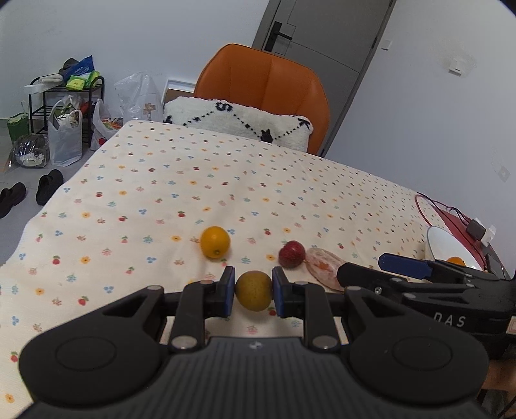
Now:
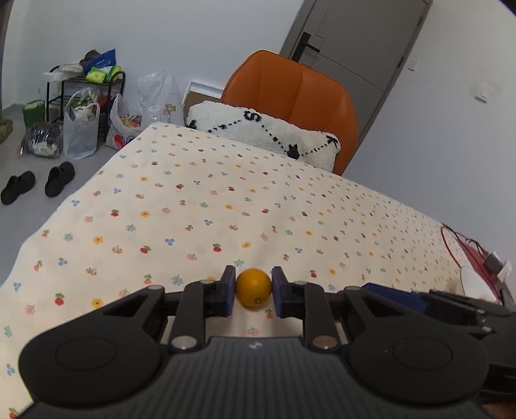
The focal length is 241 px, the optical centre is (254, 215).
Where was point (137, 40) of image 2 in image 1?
[113, 44]
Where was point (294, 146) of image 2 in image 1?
[267, 131]
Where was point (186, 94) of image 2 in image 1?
[165, 92]
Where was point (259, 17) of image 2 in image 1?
[229, 11]
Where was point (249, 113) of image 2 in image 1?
[220, 104]
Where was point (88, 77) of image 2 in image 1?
[68, 86]
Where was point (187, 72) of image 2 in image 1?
[164, 71]
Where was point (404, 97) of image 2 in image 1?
[379, 77]
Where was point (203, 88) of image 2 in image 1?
[181, 85]
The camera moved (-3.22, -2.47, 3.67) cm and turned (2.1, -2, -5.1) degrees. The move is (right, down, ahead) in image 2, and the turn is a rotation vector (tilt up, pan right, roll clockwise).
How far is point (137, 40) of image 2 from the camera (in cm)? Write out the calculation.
In image 1: (113, 44)
Lens distortion: too large to triangulate
Estimated depth ≈ 118.1 cm
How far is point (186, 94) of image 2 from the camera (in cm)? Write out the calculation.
In image 1: (165, 92)
Lens distortion: too large to triangulate
Estimated depth ≈ 143.3 cm
